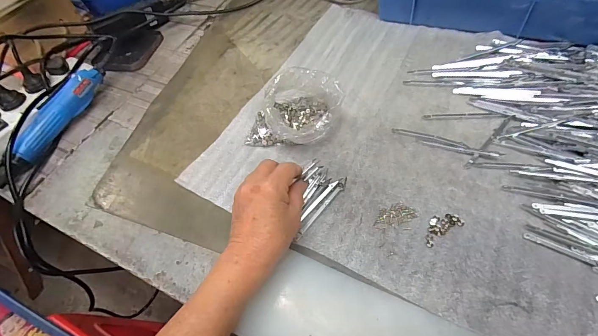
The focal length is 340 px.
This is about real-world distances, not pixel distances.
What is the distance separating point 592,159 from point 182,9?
0.66 m

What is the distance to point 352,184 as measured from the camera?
0.39m

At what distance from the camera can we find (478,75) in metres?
0.44

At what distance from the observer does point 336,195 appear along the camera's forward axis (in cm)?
38.1

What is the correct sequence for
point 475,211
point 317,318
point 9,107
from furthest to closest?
point 9,107 → point 475,211 → point 317,318

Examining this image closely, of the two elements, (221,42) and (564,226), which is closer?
(564,226)

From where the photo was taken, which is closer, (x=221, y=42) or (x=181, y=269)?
(x=181, y=269)

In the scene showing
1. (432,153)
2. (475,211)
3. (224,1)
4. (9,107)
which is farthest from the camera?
(224,1)

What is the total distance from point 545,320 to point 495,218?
9.8 centimetres

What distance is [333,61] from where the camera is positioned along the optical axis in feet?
1.64

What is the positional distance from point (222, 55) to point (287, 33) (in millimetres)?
112

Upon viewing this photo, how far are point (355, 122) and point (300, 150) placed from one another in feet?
0.26

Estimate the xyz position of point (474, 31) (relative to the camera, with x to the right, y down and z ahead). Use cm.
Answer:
(25.5, -19.7, 48.7)

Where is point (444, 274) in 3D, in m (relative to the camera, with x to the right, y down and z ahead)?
(0.138, 0.100, 0.318)

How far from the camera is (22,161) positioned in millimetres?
443

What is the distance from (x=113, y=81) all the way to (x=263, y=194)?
40.1cm

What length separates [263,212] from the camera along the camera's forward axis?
304 mm

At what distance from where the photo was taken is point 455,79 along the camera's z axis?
447mm

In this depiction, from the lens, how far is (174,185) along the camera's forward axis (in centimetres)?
41.3

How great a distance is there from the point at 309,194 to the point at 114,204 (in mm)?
242

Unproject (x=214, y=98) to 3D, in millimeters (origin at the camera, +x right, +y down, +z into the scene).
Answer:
(-126, -102, 496)

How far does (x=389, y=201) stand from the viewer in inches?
14.53

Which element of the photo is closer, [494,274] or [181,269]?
[494,274]
